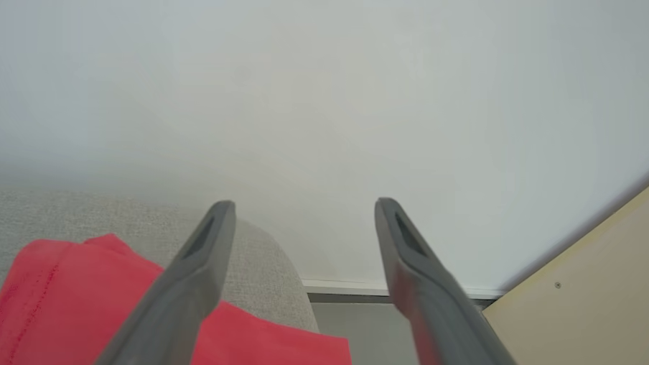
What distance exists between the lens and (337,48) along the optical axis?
0.338 m

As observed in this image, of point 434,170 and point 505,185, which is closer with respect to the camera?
point 434,170

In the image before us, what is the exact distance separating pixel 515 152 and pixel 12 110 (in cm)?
57.8

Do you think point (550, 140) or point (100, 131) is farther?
point (550, 140)

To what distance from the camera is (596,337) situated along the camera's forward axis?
650 mm

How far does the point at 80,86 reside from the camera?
30.3 cm

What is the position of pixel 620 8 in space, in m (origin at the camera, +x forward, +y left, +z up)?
(0.402, -0.340, 0.200)

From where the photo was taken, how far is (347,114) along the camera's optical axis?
384mm

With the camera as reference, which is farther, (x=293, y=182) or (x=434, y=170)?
(x=434, y=170)

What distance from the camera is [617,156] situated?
58.7cm

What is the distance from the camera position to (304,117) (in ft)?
1.226

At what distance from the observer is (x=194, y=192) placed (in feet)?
1.305

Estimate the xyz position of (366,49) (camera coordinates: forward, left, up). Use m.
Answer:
(0.345, -0.041, 0.128)

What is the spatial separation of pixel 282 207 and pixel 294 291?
0.440 feet

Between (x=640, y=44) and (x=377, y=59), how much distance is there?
361 millimetres

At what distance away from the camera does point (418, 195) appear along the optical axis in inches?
19.31

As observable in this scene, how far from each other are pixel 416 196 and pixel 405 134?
0.111 meters
